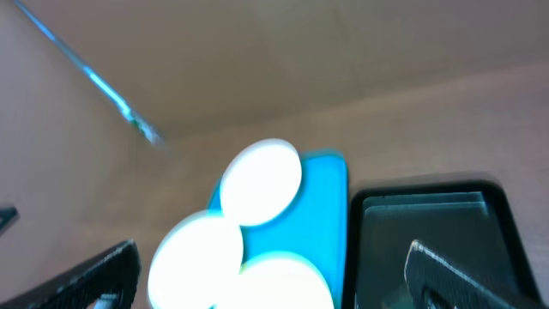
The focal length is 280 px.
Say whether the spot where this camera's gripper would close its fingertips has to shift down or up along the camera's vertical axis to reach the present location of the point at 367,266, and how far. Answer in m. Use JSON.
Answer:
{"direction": "down", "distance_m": 0.117}

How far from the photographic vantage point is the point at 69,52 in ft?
2.81

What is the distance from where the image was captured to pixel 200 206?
0.64 metres

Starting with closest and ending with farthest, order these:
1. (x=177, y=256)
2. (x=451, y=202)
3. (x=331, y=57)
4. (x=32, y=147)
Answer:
(x=451, y=202) → (x=177, y=256) → (x=331, y=57) → (x=32, y=147)

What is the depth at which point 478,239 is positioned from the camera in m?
0.34

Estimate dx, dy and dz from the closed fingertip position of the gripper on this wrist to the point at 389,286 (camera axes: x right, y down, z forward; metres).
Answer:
(0.146, 0.131, 0.250)

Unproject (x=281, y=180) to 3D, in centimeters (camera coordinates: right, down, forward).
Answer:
(1.9, 5.4, 55.2)

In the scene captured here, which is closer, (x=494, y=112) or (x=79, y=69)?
(x=494, y=112)

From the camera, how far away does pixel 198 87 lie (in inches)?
32.17

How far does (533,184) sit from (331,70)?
42.8cm

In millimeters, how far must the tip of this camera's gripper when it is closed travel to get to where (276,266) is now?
369

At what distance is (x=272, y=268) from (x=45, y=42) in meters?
0.97

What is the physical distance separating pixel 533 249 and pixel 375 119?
1.065 feet

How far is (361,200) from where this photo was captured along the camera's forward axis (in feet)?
1.45

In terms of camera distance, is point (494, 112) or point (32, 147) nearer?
point (494, 112)

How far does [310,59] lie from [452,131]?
1.097ft

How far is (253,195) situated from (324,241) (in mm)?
188

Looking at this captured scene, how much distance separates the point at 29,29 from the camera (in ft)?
2.69

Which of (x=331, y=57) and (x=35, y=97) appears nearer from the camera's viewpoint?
(x=331, y=57)

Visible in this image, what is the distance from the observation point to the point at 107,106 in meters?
1.00

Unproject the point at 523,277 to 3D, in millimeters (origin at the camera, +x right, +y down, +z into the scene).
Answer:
(267, 132, 293)

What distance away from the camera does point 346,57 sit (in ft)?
2.03

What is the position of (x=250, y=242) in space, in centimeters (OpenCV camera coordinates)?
(-3.8, 15.9, 49.5)

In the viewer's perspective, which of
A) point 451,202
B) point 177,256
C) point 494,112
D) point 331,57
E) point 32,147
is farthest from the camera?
point 32,147

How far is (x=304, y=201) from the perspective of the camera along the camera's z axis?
504 mm

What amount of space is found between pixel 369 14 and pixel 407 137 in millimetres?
253

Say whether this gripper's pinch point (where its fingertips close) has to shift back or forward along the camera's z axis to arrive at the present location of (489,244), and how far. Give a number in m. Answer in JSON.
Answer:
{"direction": "forward", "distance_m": 0.232}
